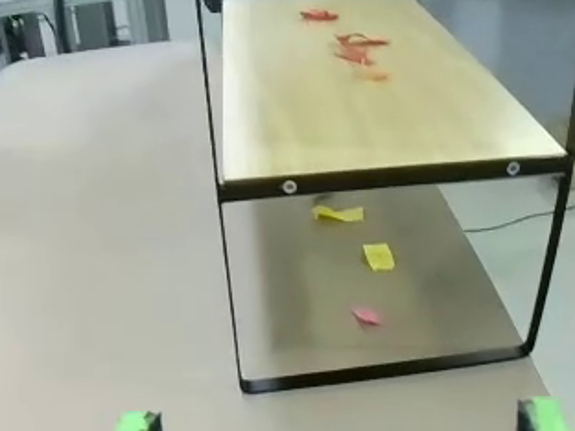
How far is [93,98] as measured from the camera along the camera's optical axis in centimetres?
96.8

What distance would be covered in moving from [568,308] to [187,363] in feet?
4.902

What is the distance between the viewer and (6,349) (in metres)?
0.497

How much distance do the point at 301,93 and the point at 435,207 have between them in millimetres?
206

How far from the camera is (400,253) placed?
21.29 inches

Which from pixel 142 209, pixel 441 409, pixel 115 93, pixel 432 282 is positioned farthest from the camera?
pixel 115 93

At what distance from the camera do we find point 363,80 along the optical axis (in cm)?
45.5

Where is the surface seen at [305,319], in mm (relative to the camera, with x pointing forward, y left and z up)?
(484, -13, -75)

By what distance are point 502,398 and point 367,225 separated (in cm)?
22.8

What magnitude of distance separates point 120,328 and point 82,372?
0.168 feet

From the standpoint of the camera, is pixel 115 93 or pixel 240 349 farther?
pixel 115 93

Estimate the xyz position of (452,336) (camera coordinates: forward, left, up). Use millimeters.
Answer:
(446, -113, -82)

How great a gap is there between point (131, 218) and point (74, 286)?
10.8cm

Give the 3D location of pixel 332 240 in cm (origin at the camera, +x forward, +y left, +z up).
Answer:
(57.1, -3.8, -2.1)

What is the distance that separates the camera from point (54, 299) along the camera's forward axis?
0.545 metres

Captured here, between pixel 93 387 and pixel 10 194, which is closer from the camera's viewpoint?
pixel 93 387

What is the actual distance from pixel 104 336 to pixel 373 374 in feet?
0.686

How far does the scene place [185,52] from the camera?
1090 mm

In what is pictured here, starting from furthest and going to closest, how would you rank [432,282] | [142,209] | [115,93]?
[115,93]
[142,209]
[432,282]

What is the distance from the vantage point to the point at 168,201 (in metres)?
0.663

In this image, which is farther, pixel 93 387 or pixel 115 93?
pixel 115 93

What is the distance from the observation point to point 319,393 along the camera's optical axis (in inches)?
16.44

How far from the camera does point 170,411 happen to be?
16.49 inches
